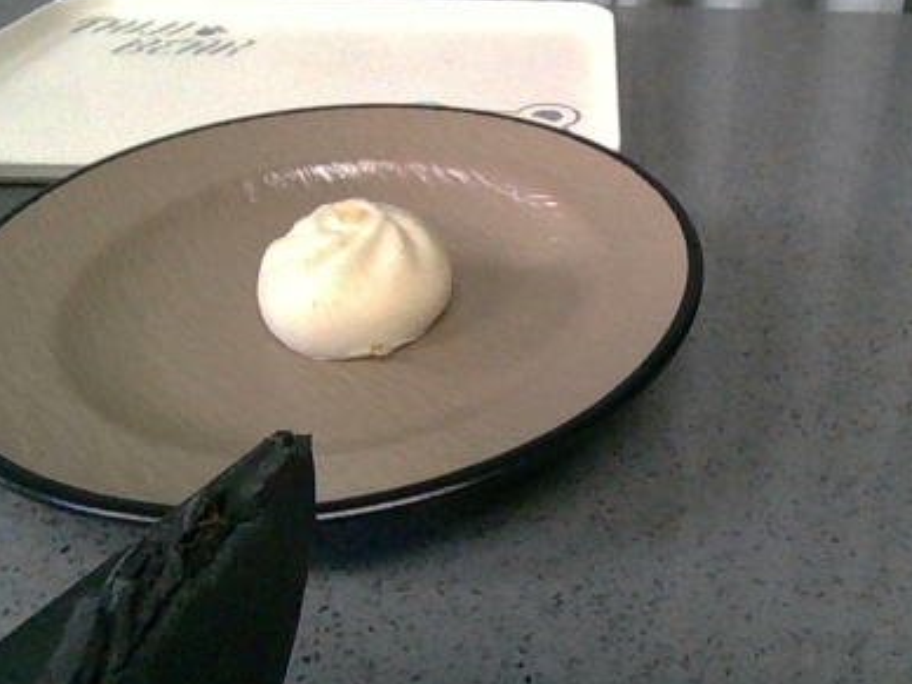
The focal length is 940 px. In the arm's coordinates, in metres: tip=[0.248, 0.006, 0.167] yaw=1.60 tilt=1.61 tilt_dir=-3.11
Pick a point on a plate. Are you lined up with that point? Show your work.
Plate: pixel (102, 367)
Spot straight below the gripper: below the image
Gap right in the image ~ -0.151 m
Gap up in the image ~ 0.140 m
Image right, in the arm's axes = (cos(yaw), sin(yaw)) = (cos(1.60), sin(1.60)) = (-0.029, 1.000)
Image up, in the arm's axes = (-sin(yaw), cos(yaw)) = (-1.000, -0.029)
Move = gap right * image right + gap up * image up = -0.151 * (-0.029, 1.000) + 0.140 * (-1.000, -0.029) = (-0.136, -0.155) m
Goal = tip + move = (0.248, 0.006) + (-0.136, -0.155) = (0.112, -0.149) m
Length of the move = sqrt((-0.136)**2 + (-0.155)**2) = 0.206 m
Lined up (within 0.02 m)? 0.206 >= 0.02, so no
